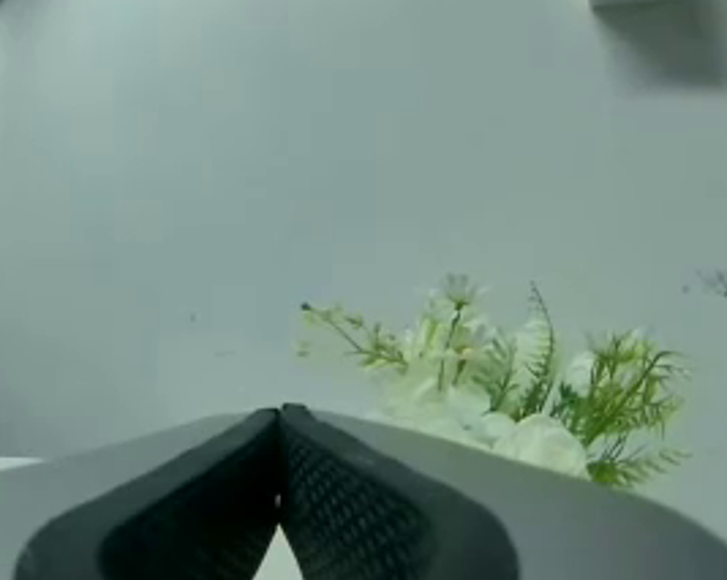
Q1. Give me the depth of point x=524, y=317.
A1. 0.345 m

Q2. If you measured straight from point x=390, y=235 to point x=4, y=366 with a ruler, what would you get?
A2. 1.378 m

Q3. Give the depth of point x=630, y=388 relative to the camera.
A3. 0.155 m

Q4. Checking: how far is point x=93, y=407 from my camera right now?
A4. 0.718 m

